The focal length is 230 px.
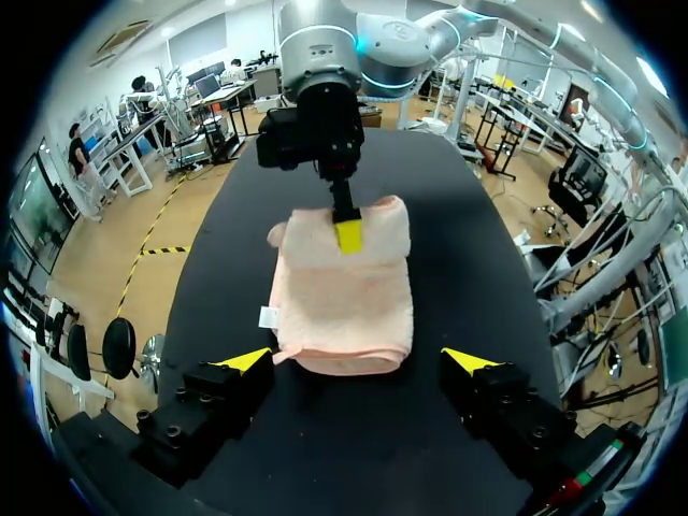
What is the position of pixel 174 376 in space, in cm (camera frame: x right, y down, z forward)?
(-27.5, 17.2, 24.1)

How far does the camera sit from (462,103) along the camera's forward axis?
1.76 metres

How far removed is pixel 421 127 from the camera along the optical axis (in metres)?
2.09

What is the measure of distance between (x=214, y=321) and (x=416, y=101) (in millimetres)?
4202

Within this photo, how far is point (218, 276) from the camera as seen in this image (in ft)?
1.12

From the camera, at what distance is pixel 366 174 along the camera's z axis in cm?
49.8

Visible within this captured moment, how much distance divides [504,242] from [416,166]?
0.954ft

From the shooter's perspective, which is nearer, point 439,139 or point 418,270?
point 418,270

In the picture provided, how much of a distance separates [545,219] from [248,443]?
8.295ft

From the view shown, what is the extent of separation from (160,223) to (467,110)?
4.77m

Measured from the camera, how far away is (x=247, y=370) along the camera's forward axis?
0.271 feet

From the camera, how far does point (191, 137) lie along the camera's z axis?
1.56 metres

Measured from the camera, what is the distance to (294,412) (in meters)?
0.24

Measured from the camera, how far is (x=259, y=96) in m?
2.41

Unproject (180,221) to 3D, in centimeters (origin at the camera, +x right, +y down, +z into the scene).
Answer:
(-128.6, -32.8, 132.3)

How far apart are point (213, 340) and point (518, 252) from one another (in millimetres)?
590

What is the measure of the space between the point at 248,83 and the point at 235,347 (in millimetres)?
2279

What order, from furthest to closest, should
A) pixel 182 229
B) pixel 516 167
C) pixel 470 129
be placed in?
pixel 470 129
pixel 516 167
pixel 182 229

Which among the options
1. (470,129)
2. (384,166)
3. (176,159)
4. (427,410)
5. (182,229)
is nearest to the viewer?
(427,410)

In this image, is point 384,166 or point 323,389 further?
point 384,166

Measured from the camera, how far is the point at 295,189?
0.46 m

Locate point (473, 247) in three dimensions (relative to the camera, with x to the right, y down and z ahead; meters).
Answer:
(0.231, -0.035, 0.390)

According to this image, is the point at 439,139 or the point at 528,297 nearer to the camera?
the point at 528,297
